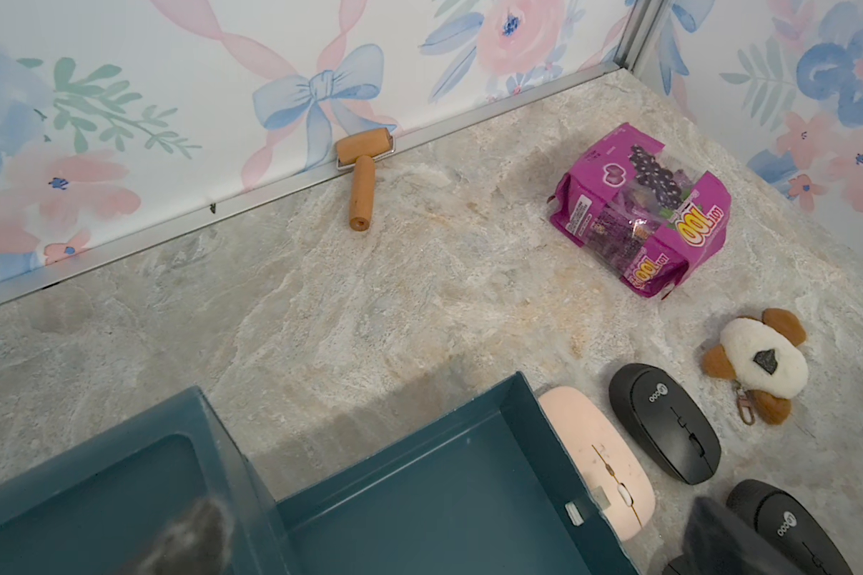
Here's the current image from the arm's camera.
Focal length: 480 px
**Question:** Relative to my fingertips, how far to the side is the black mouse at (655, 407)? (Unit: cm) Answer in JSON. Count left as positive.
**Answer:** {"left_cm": -16.0}

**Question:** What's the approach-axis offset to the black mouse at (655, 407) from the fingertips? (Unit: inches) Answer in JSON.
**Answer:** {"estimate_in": 9.0}

